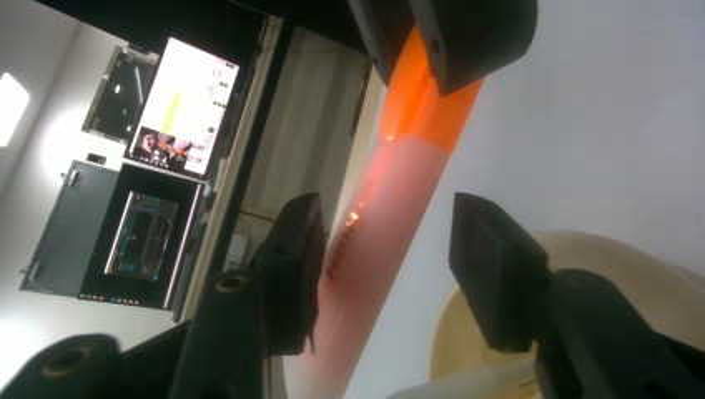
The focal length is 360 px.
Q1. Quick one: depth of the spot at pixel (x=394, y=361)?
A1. 31.7 centimetres

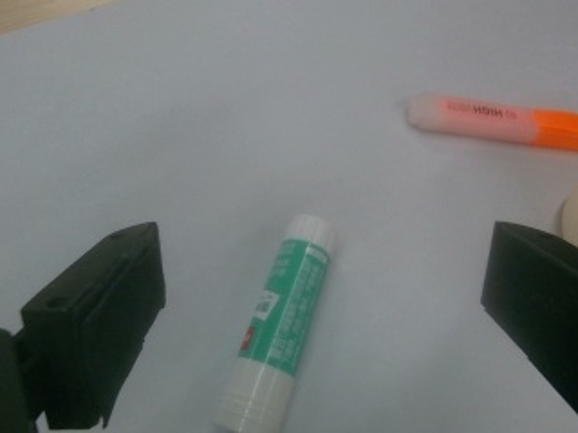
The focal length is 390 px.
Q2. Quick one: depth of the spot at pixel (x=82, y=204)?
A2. 20.4 centimetres

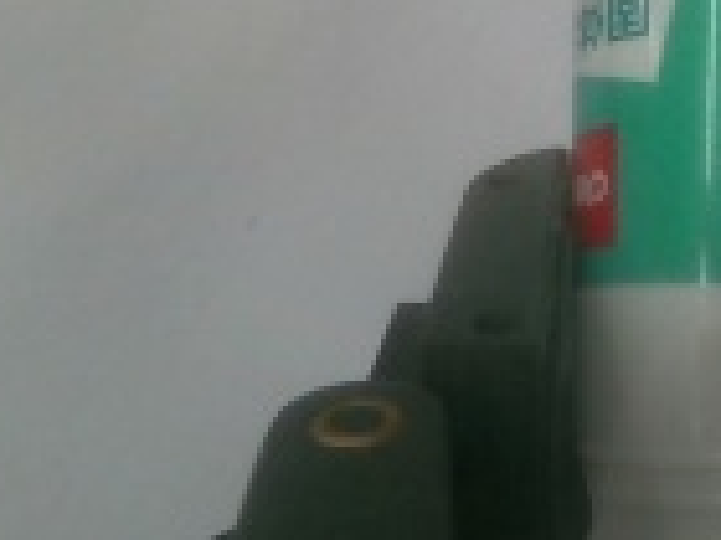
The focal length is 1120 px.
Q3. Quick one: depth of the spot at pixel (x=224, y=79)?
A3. 20.2 centimetres

